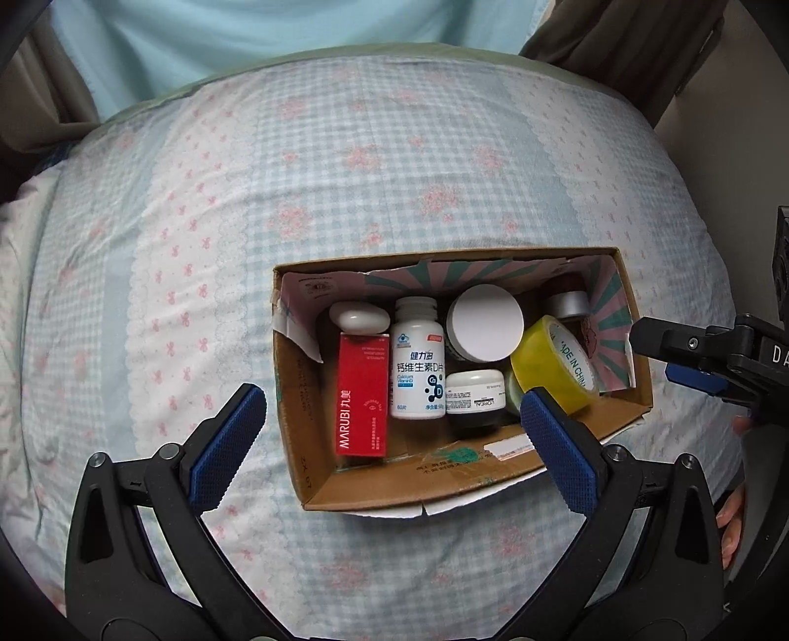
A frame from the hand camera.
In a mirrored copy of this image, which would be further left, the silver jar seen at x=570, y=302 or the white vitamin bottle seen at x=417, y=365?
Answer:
The silver jar.
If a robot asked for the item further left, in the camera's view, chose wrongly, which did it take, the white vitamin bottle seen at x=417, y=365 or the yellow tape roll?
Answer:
The yellow tape roll.
